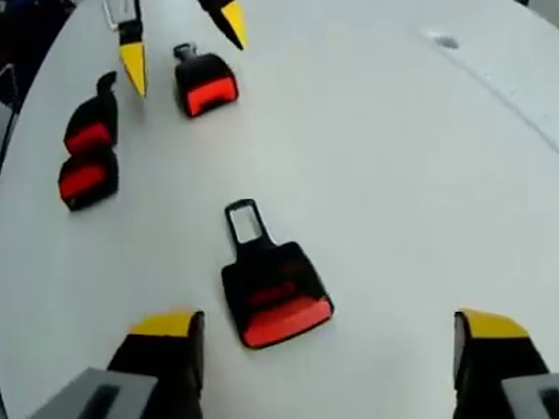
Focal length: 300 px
The real-world distance between point (486, 51) and point (537, 239) is approximately 30.9 cm.
The real-world distance between point (239, 134) and point (428, 268) is approximately 17.5 cm.
The real-world distance between point (192, 88) and point (479, 272) is approximately 26.3 cm.
Of point (192, 88) and point (497, 220), the camera is closer to point (497, 220).
Weighing point (239, 134) against point (486, 51) for camera distance, the nearer is point (239, 134).
Measured from the camera, point (479, 272) is 16.2 cm away.
The distance between the lens and point (537, 239) is 16.7 cm.
From the viewpoint of this photo, point (428, 268) is 16.9 cm away.
